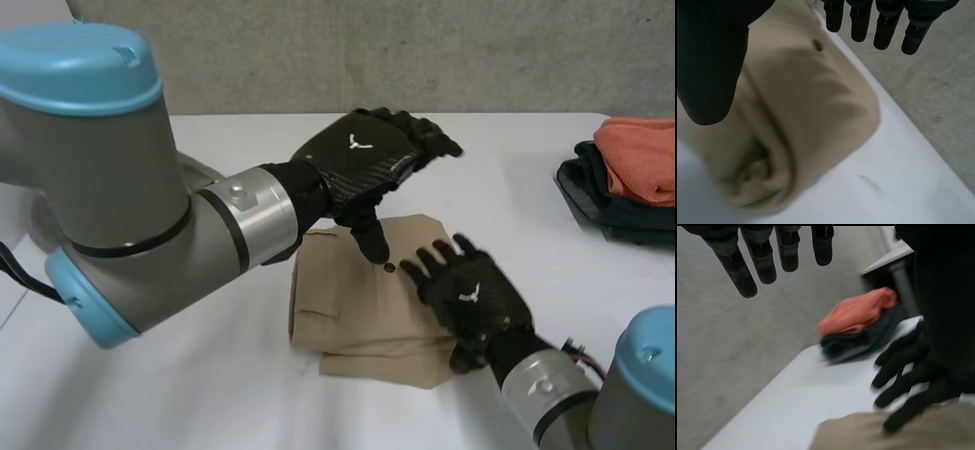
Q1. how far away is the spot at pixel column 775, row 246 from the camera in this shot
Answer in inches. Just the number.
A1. 37.9

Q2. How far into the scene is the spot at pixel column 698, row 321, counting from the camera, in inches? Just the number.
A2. 24.9

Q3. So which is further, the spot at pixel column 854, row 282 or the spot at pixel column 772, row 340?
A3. spot at pixel column 854, row 282

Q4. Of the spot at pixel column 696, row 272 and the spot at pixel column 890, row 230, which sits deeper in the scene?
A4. spot at pixel column 890, row 230

